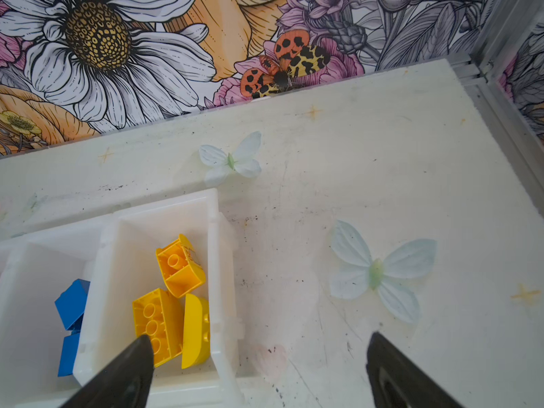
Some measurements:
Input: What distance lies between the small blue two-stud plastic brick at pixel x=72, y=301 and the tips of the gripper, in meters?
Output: I estimate 0.247 m.
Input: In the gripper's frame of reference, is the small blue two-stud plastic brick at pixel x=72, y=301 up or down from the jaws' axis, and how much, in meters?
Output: Shift 0.096 m down.
